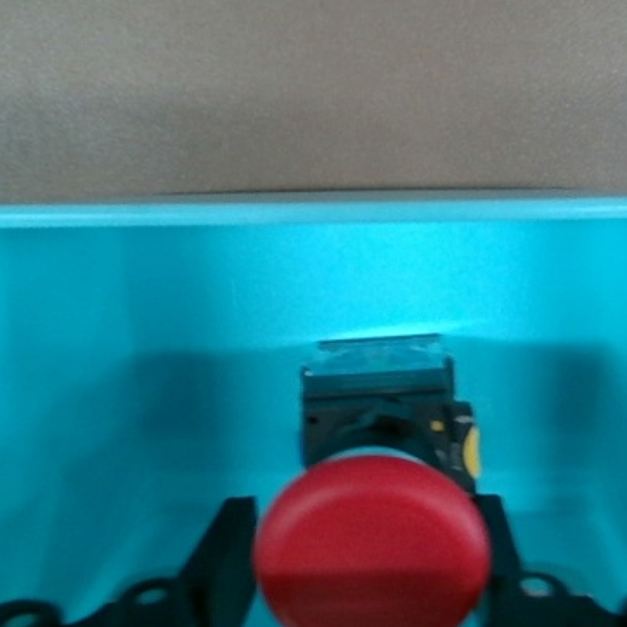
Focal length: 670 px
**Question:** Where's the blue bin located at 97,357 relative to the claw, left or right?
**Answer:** left

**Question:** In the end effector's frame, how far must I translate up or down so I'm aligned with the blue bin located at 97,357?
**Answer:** 4.2 cm up

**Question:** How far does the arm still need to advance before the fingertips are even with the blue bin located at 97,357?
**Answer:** 0.6 cm

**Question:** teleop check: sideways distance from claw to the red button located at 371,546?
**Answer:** 0.5 cm to the right

